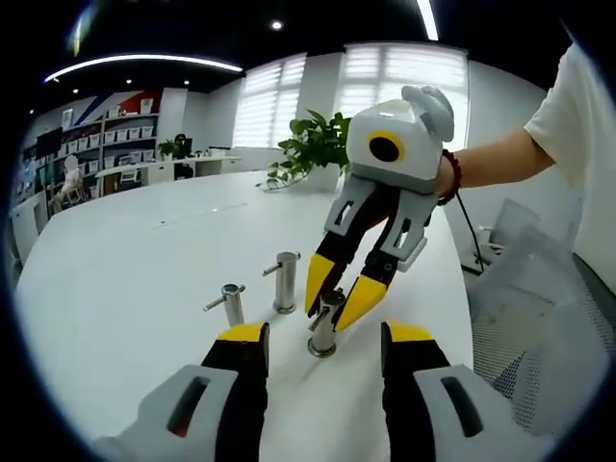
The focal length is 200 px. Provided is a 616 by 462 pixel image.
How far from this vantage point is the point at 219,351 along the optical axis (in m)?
0.07

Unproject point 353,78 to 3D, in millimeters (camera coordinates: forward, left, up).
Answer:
(2199, -441, 2167)

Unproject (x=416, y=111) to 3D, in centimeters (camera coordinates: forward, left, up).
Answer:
(11.5, -6.7, 8.8)

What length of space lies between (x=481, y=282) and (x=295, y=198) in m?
0.60

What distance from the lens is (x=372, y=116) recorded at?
119mm

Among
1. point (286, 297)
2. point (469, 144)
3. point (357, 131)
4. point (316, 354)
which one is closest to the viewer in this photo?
point (357, 131)

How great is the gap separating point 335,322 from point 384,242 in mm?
72

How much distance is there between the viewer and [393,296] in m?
0.26

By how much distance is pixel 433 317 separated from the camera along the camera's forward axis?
8.77 inches

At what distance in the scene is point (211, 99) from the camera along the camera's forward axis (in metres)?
4.02

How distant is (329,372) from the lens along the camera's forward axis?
0.15 m

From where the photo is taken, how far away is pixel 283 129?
120.32 inches

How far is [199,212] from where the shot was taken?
1.483ft

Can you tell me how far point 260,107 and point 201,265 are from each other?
13.112 ft

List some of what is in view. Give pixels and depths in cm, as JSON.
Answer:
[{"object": "cotter pin", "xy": [214, 305], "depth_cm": 12.6}]

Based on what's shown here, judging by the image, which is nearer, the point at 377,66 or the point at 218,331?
the point at 218,331

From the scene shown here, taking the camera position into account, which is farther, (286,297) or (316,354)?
(286,297)

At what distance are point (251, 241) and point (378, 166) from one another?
0.903ft
